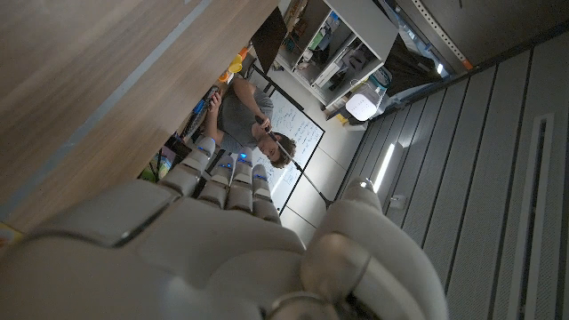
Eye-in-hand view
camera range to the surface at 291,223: 2.66 metres
